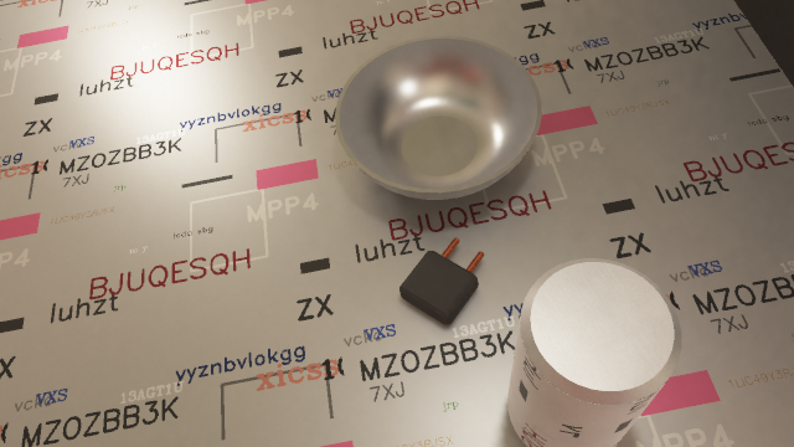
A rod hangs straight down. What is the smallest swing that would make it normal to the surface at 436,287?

About 0 degrees

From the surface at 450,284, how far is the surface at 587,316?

About 13.9 cm

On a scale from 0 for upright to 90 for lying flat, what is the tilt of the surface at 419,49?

About 17 degrees

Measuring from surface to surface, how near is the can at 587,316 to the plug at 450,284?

About 4.9 cm

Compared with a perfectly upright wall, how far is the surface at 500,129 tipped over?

About 52 degrees

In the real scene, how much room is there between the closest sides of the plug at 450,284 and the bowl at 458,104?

About 2.6 cm

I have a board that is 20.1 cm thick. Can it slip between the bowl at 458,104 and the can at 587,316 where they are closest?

No

